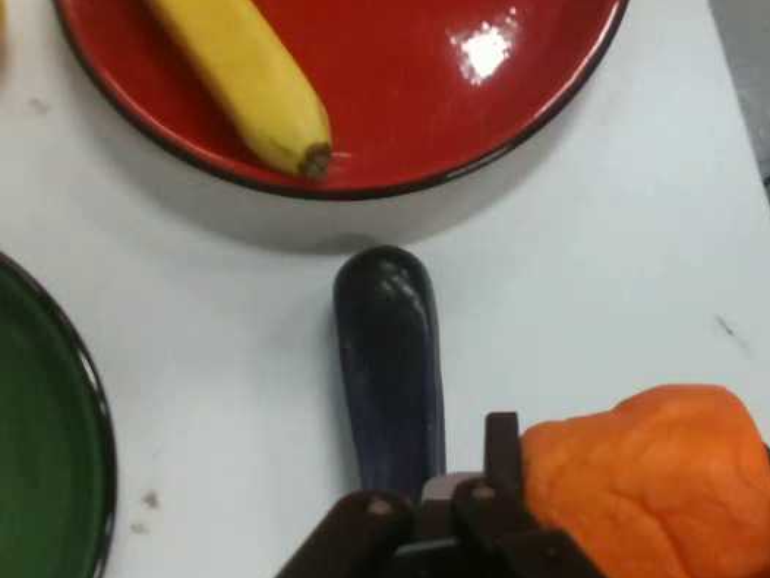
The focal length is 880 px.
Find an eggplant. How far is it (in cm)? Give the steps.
Pixel: (390, 368)
Edge pixels: (341, 379), (440, 368)
Apparent size = √((440 − 341)² + (379 − 368)²) = 100 px
Real size ≈ 3.9 cm
Depth = focal length × real size / apparent size = 880 × 3.9 / 100 = 34.3 cm
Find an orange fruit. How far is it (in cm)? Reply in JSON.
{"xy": [655, 490], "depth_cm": 14.3}
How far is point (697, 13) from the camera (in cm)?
40.2
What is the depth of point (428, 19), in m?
0.391
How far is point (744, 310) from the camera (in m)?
0.378
